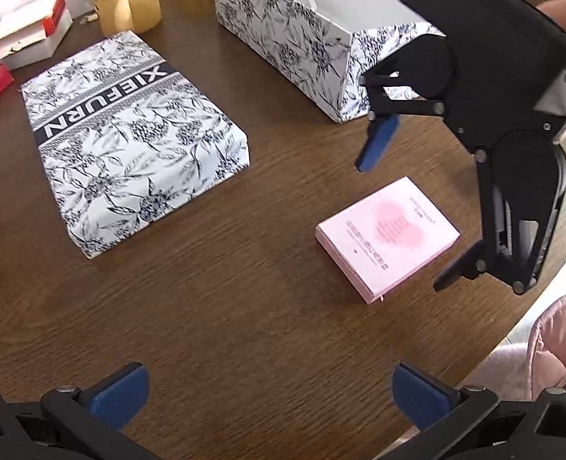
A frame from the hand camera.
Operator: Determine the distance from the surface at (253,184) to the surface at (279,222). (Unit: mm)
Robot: 42
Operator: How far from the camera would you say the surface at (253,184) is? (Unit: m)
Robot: 0.301
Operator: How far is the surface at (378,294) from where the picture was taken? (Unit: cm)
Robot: 23.7
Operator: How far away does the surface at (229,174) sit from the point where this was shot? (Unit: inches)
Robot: 11.9
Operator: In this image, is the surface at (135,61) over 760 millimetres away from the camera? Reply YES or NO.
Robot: NO
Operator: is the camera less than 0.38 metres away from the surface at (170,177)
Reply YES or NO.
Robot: YES
